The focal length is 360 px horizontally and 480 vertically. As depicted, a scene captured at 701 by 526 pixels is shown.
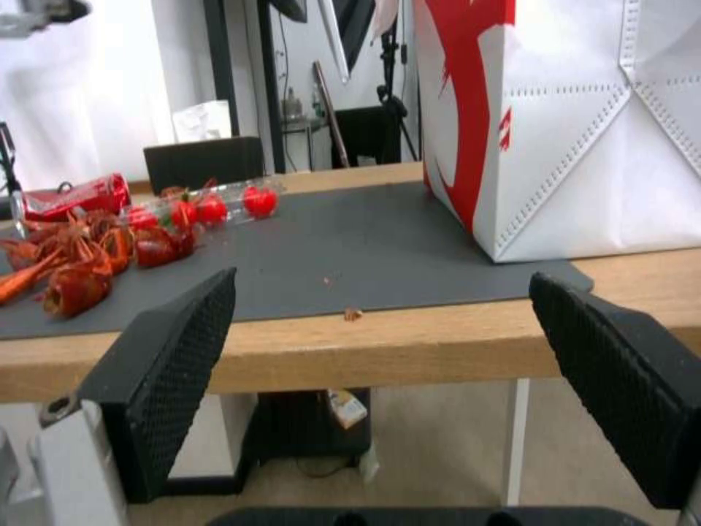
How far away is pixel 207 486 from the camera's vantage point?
3.731 ft

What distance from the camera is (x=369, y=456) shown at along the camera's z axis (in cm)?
117.9

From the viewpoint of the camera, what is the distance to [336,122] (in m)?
2.733

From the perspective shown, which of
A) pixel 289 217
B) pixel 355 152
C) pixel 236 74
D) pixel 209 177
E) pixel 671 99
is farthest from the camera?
pixel 355 152

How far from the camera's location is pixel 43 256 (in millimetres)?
361

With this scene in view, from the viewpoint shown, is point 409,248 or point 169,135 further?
point 169,135

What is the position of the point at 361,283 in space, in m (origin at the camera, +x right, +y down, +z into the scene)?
(0.008, 0.011, 0.274)

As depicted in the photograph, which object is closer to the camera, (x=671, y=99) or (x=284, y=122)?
(x=671, y=99)

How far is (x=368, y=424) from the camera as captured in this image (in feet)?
4.092

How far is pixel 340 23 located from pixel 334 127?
1.447m

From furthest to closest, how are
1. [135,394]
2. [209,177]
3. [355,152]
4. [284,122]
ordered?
[355,152], [284,122], [209,177], [135,394]

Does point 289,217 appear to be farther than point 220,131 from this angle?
No

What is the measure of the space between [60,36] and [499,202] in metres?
1.029

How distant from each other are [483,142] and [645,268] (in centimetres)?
13.0

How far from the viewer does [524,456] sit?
3.747ft

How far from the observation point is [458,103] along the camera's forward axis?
0.308 meters

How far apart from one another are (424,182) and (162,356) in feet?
1.653

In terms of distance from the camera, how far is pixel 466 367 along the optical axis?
200 mm

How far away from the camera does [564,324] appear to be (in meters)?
0.104

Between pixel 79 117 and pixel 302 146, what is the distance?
3.713 ft

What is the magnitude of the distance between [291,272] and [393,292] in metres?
0.099

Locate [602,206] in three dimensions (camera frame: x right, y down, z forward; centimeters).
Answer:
(18.6, -3.3, 26.1)

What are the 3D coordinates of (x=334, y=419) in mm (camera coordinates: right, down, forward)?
(-65, 416, 1273)
